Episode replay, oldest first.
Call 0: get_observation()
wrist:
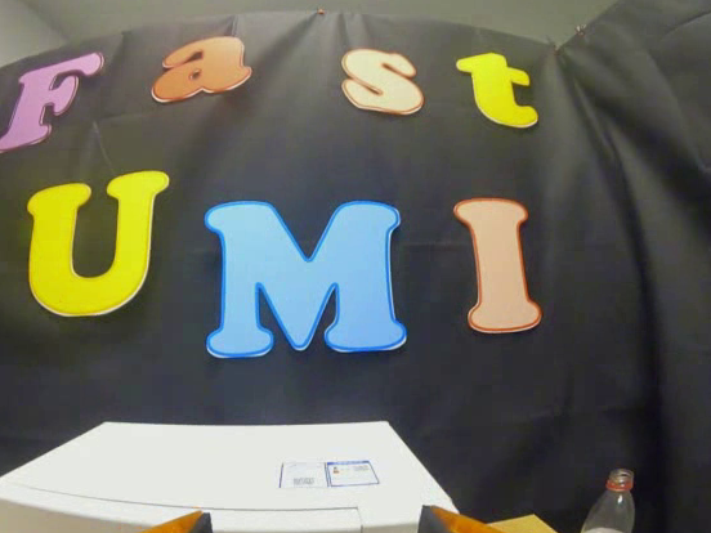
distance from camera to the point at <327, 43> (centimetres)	90.9
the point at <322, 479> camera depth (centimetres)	29.8
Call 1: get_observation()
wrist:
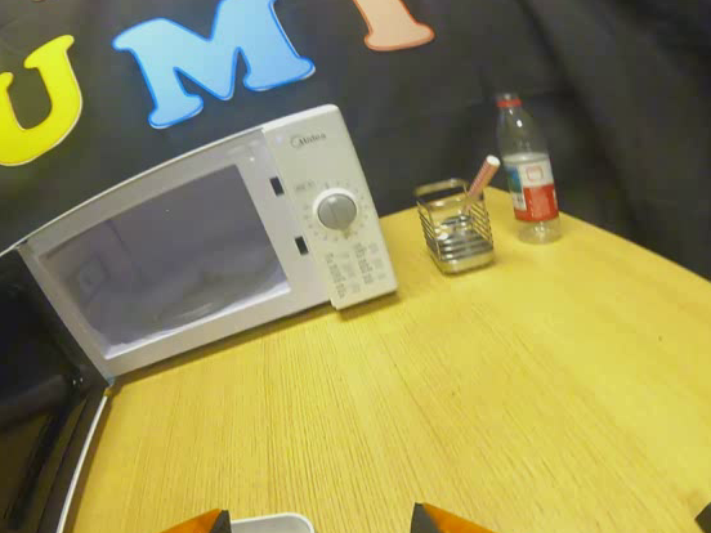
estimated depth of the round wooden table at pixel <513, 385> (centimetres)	29.8
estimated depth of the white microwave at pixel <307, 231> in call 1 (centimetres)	41.5
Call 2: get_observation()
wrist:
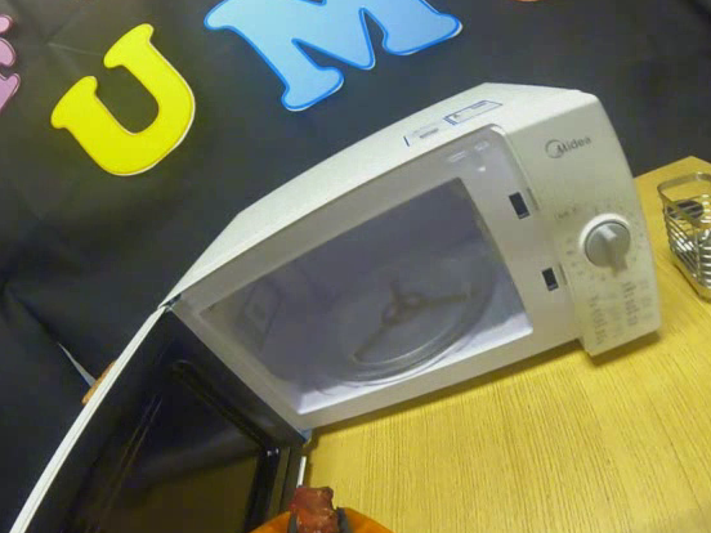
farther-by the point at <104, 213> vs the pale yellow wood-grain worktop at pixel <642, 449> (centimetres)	52.4
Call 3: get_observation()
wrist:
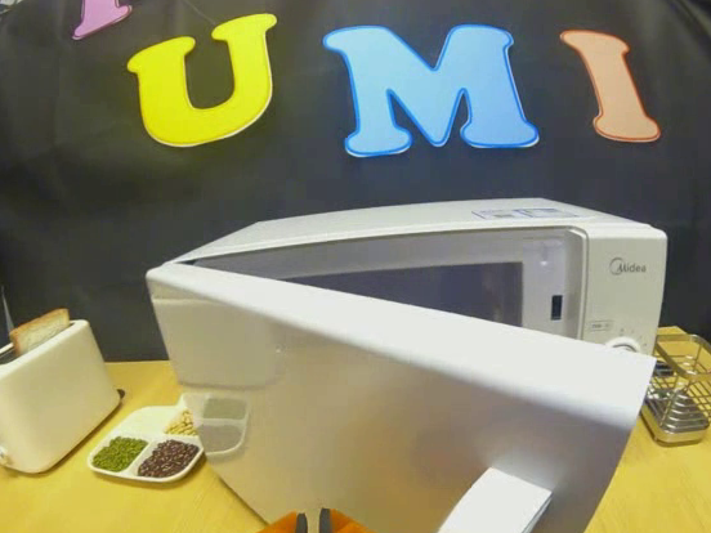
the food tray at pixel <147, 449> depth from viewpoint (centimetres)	39.6
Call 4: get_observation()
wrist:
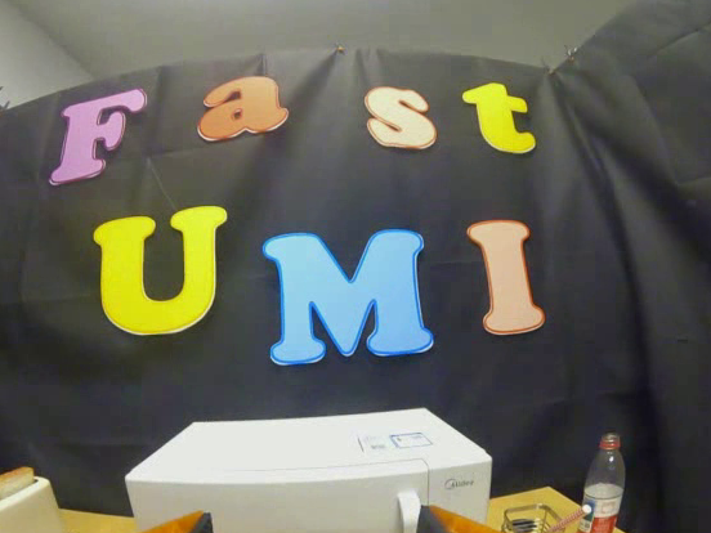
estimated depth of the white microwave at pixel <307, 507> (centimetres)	35.0
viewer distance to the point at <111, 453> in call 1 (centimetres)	32.4
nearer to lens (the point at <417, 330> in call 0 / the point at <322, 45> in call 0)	point at <417, 330> in call 0
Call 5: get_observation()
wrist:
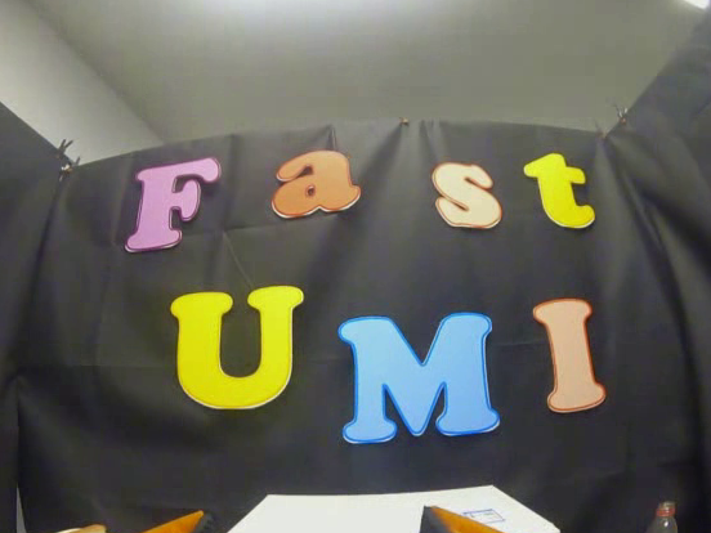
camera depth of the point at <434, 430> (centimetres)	80.3
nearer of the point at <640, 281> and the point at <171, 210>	point at <640, 281>
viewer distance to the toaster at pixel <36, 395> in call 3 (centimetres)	37.5
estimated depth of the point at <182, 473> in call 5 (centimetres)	73.4
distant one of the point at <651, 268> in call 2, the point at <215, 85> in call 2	point at <215, 85> in call 2
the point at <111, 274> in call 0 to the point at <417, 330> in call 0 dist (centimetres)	56.2
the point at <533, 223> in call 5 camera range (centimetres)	107.9
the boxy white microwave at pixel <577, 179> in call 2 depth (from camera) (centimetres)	24.3
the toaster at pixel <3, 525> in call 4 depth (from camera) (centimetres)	30.4
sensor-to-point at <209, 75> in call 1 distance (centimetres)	72.5
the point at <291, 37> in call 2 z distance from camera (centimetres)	60.6
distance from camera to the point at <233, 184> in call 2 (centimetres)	72.9
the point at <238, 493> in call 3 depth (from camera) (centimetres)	29.0
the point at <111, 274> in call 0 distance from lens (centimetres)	67.3
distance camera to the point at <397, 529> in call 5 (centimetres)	40.8
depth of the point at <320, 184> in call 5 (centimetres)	112.5
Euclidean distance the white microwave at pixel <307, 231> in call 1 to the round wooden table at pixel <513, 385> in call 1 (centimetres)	25.0
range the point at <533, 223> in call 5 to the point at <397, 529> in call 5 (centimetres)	94.2
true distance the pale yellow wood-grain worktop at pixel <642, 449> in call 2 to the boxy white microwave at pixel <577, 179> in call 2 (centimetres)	21.9
